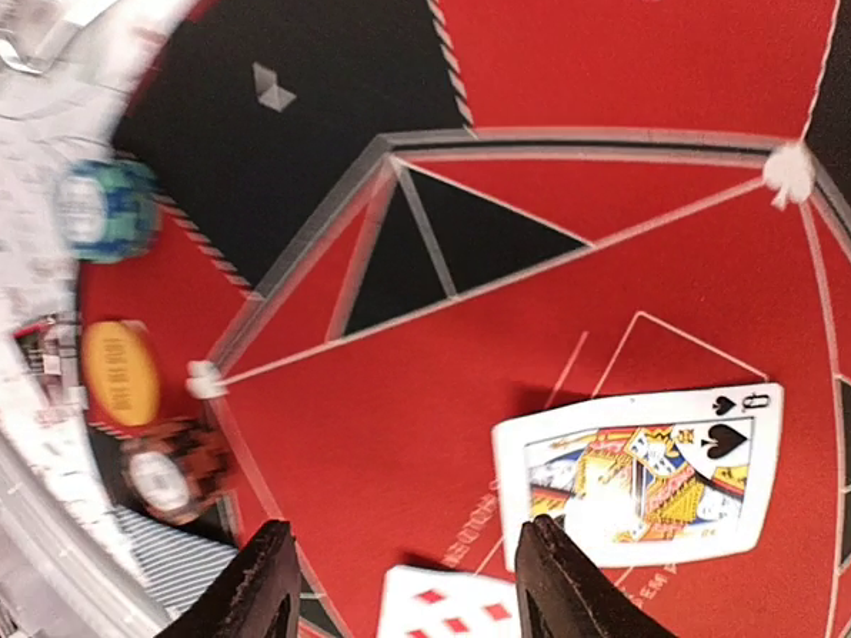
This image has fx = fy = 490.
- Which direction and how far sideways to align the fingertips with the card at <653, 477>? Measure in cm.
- Right 7.3 centimeters.
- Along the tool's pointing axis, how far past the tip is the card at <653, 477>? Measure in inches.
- 1.0 inches.
